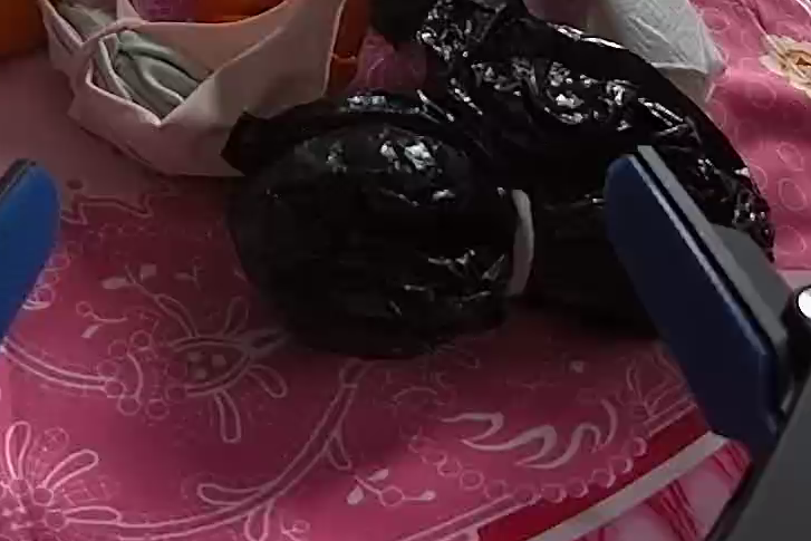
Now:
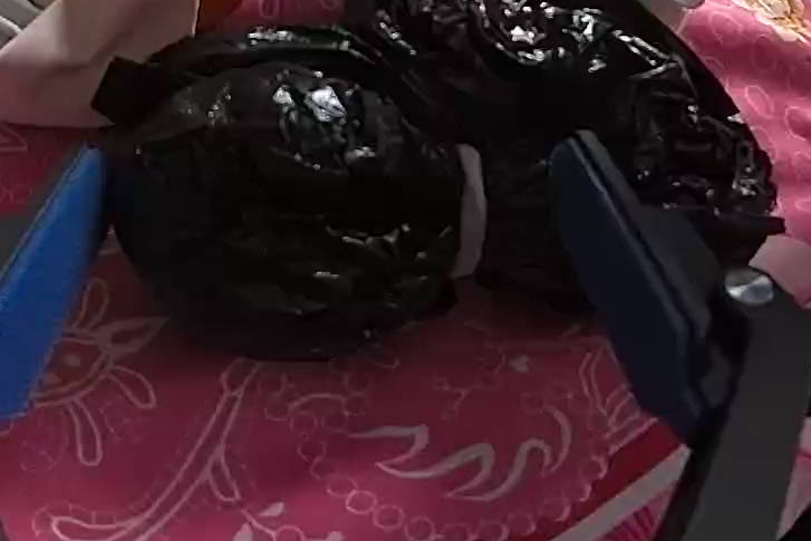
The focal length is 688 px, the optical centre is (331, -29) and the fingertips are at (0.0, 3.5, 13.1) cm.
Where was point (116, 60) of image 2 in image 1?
[242, 119]
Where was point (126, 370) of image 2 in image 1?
[263, 368]
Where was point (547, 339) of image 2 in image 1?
[600, 348]
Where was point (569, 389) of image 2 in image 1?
[617, 386]
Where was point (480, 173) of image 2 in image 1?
[529, 212]
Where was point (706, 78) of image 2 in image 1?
[716, 137]
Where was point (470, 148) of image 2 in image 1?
[521, 192]
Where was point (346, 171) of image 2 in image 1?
[435, 207]
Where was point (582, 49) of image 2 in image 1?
[613, 112]
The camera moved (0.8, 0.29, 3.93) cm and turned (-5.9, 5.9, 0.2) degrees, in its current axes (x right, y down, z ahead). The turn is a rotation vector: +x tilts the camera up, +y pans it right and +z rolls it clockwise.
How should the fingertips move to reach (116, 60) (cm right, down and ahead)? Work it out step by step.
Match in image 1: (242, 119)
Lens distortion: too large to triangulate
Depth by eye ≈ 12.5 cm
Right of the camera ≈ -4.1 cm
Down from the camera ≈ 1.7 cm
Offset = (right, down, depth) − fingertips = (-4.1, 1.7, 12.5) − (0.0, 3.5, 13.1) = (-4.1, -1.8, -0.6) cm
If I closed now, would that point be between the fingertips? no
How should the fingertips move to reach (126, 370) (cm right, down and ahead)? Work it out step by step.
Match in image 1: (263, 368)
Lens distortion: noticeable, but triangulation still works here
Without the rotation = (263, 368) rotated by (5.9, -5.9, -0.2) degrees = (197, 284)
Shift in y = 284 − 370 = -86 px
Pixels from centre = 284 − (-29) = 313 px
Depth = (focal length × move down − pixels from centre × move ahead) ÷ shift = (688 × 0.29 − 313 × 3.93) ÷ (-86) = (199.52 − 1230.09) ÷ (-86) = -1030.57 ÷ (-86) = 12.0 cm
Right of the camera ≈ -4.2 cm
Down from the camera ≈ 8.2 cm
Offset = (right, down, depth) − fingertips = (-4.2, 8.2, 12.0) − (0.0, 3.5, 13.1) = (-4.2, 4.7, -1.1) cm
If I closed now, would that point be between the fingertips? no
